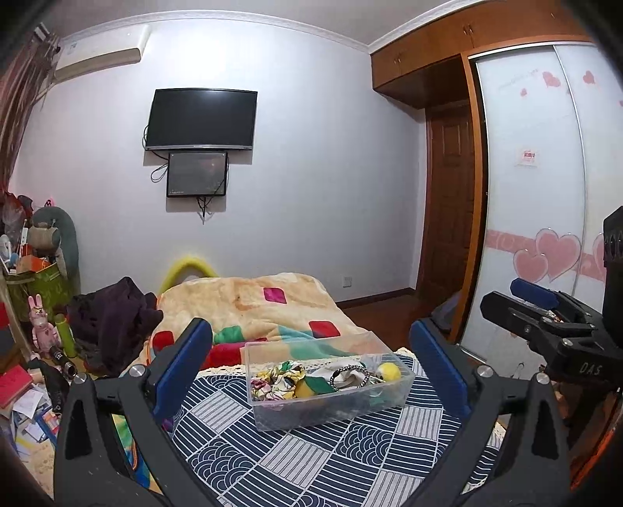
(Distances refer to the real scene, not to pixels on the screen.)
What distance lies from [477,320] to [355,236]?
1.188m

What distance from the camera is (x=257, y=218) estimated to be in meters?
1.612

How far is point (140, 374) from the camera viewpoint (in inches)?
2.44

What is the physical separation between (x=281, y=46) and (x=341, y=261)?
6.128 ft

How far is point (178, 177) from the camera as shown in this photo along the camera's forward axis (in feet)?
4.131

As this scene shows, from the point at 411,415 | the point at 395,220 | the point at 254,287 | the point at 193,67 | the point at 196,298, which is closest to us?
the point at 411,415

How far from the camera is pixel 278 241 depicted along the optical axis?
1.717 m

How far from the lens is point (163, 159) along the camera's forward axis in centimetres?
124.7

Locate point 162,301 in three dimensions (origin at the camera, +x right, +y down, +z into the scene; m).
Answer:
(-0.566, 0.185, 0.762)

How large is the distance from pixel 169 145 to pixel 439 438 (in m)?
1.719

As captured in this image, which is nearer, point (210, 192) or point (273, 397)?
point (273, 397)

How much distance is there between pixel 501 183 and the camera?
97.8 cm

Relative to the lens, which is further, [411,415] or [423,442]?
[411,415]

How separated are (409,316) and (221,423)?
1985 millimetres

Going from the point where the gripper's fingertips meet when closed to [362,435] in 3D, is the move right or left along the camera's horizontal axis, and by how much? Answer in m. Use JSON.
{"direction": "right", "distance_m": 0.074}

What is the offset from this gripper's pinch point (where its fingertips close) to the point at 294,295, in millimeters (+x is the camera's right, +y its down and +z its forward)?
(-69, 136, 809)

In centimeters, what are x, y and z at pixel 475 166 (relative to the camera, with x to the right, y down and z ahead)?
(93.3, -49.0, 107.3)

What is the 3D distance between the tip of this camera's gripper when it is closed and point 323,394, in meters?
0.219

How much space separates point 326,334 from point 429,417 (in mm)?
449

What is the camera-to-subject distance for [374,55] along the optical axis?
1.655 meters

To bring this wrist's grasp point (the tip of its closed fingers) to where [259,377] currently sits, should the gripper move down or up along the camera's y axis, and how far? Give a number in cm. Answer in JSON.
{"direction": "down", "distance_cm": 14.5}

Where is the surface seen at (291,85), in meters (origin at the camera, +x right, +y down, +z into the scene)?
(-0.161, -1.255, 1.484)

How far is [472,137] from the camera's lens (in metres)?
1.562

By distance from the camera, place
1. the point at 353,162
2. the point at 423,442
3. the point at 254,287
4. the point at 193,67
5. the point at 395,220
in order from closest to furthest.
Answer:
1. the point at 423,442
2. the point at 254,287
3. the point at 193,67
4. the point at 353,162
5. the point at 395,220

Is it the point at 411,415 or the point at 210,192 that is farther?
the point at 210,192

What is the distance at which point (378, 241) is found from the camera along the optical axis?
2.123m

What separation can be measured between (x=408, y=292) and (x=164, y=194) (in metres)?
2.434
